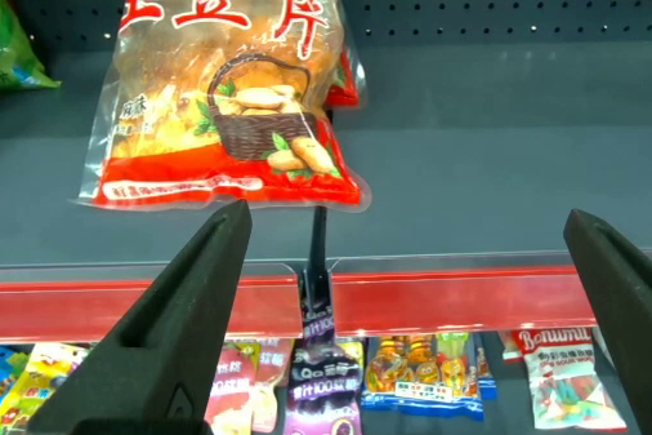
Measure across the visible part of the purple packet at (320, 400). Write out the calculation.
True size ≈ 10.0 cm
Opposite edges: (287, 400), (356, 400)
Apparent size = 356 - 287 = 69 px
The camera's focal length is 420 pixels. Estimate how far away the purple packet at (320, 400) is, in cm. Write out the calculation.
Distance from the camera = focal length · true size / apparent size = 420 · 10.0 / 69 = 60.9 cm
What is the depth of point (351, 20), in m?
0.417
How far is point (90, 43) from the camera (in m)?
0.426
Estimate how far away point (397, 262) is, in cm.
24.5
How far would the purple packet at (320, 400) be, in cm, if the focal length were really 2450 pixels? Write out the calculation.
Distance from the camera = focal length · true size / apparent size = 2450 · 10.0 / 69 = 355.1 cm
